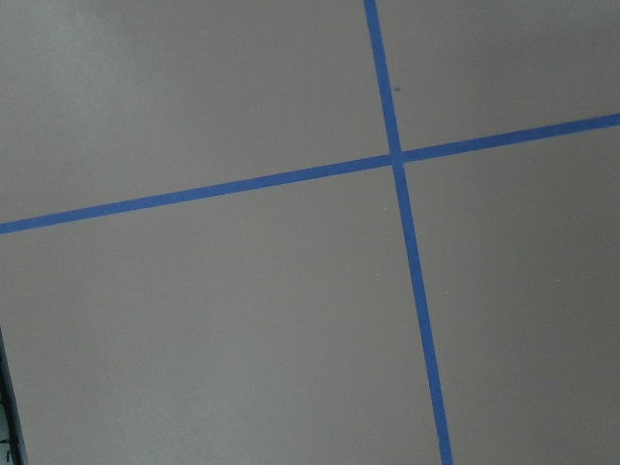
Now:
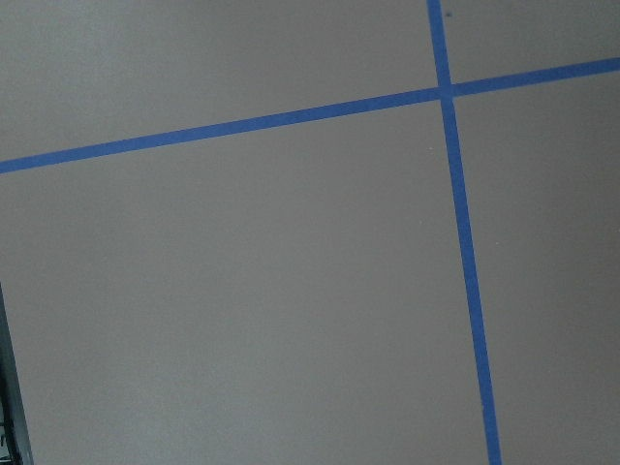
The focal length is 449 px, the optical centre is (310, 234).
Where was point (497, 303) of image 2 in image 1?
[490, 318]
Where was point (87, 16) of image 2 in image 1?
[95, 28]
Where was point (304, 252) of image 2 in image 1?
[303, 264]
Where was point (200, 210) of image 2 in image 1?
[202, 221]
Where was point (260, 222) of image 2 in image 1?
[260, 233]
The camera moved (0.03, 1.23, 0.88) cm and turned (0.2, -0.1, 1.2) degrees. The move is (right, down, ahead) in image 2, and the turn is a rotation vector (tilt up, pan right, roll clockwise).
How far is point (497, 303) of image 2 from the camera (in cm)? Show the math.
Same point in image 1: (490, 318)
Lens distortion: small
Corrected for the turn = (490, 318) rotated by (-0.2, 0.1, -1.2) degrees = (493, 316)
Shift in y = 316 - 303 = 13 px
Pixels from centre = 316 - 234 = 82 px
Depth = (focal length × move down - pixels from centre × move ahead) / shift = (449 × 1.23 - 82 × 0.88) / 13 = (552.27 - 72.16) / 13 = 480.11 / 13 = 36.9 cm
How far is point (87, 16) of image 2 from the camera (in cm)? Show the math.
Same point in image 1: (95, 28)
Lens distortion: small
Corrected for the turn = (95, 28) rotated by (-0.2, 0.1, -1.2) degrees = (92, 35)
Shift in y = 35 - 16 = 19 px
Pixels from centre = 35 - 234 = -199 px
Depth = (focal length × move down - pixels from centre × move ahead) / shift = (449 × 1.23 - (-199) × 0.88) / 19 = (552.27 - (-175.12)) / 19 = 727.39 / 19 = 38.3 cm
